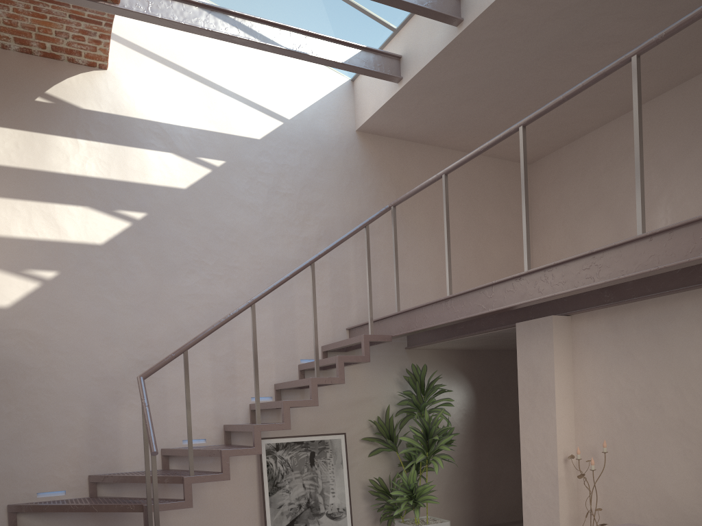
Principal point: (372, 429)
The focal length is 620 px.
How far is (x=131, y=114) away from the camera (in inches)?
211

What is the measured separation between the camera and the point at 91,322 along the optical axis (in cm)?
521

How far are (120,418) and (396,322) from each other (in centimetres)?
253

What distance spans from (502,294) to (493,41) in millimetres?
2250

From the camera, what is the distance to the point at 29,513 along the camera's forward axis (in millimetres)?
5005

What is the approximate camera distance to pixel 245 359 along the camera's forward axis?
5832 mm

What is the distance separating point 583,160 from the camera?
675cm

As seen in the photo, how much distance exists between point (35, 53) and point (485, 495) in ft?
19.5

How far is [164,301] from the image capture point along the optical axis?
5487 millimetres

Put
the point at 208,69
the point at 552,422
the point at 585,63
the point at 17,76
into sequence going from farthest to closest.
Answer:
the point at 208,69, the point at 585,63, the point at 17,76, the point at 552,422

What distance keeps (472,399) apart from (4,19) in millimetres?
5358

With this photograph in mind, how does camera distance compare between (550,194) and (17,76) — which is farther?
(550,194)

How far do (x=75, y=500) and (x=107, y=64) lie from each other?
3.65 m

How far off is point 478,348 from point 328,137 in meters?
2.70

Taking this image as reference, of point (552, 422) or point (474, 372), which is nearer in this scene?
point (552, 422)

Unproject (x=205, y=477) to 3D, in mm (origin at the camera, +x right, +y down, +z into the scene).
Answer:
(-1275, 369, 4752)

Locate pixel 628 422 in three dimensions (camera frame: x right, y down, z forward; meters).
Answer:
(1.75, -0.05, 4.23)

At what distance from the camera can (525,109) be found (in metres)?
6.07

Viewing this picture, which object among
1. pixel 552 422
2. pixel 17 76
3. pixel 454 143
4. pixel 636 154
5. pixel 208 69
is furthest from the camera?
pixel 454 143

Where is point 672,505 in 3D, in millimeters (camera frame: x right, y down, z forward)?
(1920, 487, 3967)

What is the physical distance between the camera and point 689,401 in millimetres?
3831

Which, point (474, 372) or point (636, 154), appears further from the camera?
point (474, 372)

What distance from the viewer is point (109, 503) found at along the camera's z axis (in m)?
4.72
